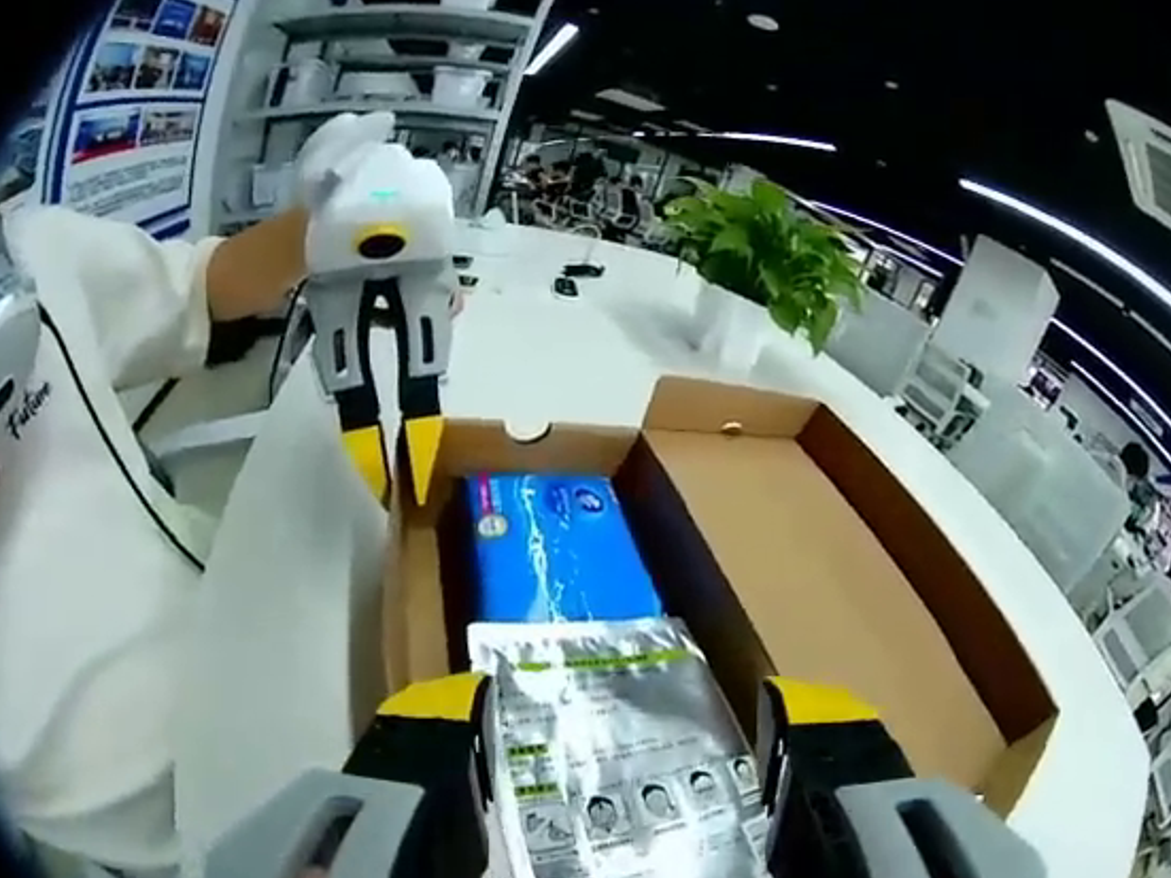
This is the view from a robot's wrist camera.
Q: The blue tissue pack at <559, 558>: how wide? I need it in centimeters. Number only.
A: 8.9
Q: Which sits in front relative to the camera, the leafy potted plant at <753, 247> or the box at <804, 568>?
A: box
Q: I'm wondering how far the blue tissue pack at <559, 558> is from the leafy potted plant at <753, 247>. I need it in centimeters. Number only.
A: 59.8
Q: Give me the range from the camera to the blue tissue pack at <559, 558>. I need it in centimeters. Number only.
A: 23.1
